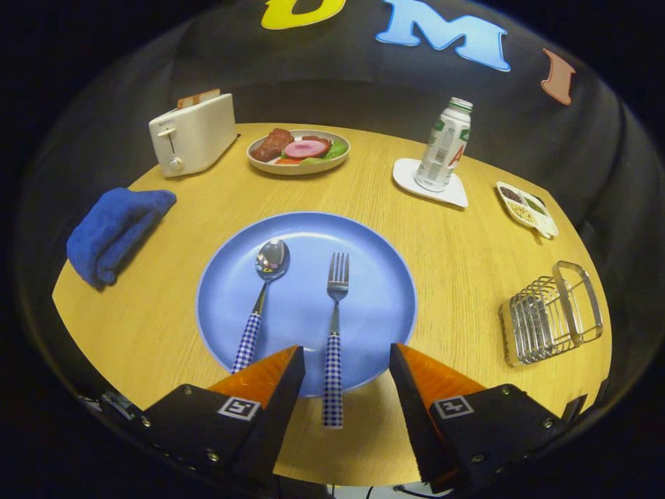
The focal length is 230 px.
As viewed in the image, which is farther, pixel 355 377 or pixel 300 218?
pixel 300 218

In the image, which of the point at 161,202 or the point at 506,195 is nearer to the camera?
the point at 161,202

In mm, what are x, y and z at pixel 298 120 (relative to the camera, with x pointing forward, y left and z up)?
(586, 112, 449)

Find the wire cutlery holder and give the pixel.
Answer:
[550, 314]

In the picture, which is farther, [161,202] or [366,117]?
[366,117]

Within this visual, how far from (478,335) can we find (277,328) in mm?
204

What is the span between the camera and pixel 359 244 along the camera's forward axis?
256 mm

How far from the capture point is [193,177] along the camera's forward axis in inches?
15.03

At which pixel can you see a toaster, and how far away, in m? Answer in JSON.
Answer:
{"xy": [192, 133], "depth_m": 0.306}

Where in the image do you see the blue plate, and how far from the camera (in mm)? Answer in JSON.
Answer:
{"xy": [382, 303], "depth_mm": 208}

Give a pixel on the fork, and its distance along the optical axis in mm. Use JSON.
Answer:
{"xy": [335, 325], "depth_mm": 187}

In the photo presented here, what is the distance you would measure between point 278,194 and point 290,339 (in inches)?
9.73

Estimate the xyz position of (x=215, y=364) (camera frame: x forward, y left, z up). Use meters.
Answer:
(0.165, 0.112, -0.119)

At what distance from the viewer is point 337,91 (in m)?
0.470

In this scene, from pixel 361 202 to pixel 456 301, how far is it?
0.673ft

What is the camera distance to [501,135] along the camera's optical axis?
418mm

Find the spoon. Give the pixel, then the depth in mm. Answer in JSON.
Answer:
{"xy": [262, 295], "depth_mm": 202}

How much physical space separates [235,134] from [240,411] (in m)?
0.612

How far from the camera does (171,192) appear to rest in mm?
323

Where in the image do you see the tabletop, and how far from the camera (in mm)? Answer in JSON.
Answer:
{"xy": [458, 249], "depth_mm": 268}

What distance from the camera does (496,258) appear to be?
0.845 feet

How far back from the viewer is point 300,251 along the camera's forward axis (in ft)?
0.816

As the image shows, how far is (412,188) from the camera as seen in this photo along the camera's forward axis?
0.351 meters
